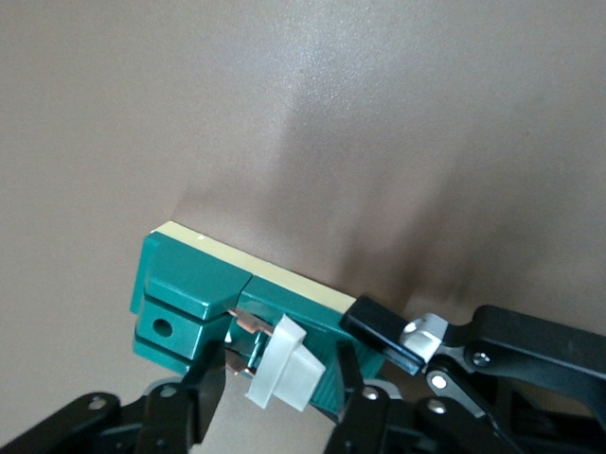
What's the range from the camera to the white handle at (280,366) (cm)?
around 14 centimeters
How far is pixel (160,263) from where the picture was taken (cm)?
around 15 centimeters
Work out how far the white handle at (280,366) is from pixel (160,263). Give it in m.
around 0.07 meters
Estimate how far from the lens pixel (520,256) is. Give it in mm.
around 160 millimeters
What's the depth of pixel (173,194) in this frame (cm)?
around 18 centimeters
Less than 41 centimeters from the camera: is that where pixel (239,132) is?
yes
